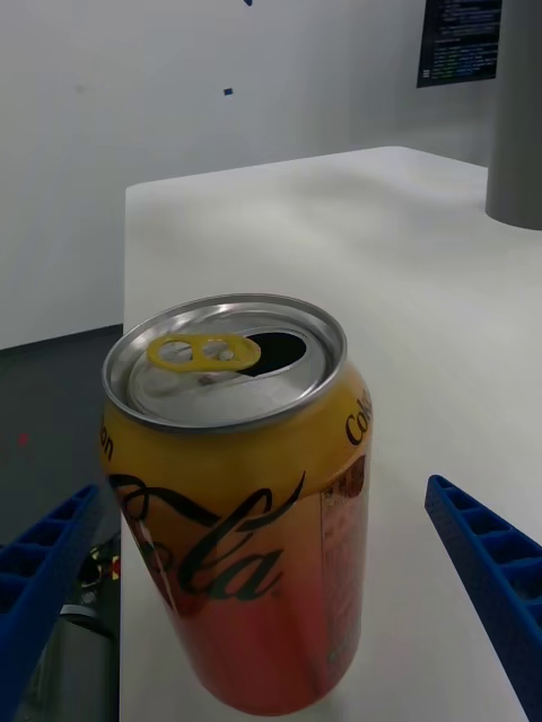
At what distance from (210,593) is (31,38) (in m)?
1.82

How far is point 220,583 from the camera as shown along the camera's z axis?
94mm

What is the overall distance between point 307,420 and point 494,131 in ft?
1.88

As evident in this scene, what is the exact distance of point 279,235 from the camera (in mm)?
558

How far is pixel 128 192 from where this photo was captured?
85.8 centimetres

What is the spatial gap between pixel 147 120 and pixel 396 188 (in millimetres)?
1236

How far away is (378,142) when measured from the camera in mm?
1785

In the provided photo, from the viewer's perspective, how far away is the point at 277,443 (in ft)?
0.27

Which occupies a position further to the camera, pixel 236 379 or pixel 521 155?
pixel 521 155

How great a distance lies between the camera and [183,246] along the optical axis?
0.55 metres

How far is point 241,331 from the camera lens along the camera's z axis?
10.6cm

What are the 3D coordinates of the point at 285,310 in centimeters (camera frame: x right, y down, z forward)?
(0.5, -1.4, 11.2)

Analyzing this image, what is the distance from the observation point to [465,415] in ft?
0.84

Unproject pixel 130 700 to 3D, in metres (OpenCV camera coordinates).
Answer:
(-0.047, 0.115, 0.150)

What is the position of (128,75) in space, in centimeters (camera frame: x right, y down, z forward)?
(-46.9, -98.5, 148.9)

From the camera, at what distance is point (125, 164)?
1.66 metres

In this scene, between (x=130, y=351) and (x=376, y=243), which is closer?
(x=130, y=351)

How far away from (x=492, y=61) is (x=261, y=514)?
1.89 metres

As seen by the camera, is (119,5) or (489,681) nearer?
(489,681)

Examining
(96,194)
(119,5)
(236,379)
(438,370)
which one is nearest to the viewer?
(236,379)

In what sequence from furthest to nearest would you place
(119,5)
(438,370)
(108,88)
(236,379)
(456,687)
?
(108,88), (119,5), (438,370), (456,687), (236,379)

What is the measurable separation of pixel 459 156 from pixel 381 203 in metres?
1.55

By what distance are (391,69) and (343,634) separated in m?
1.96
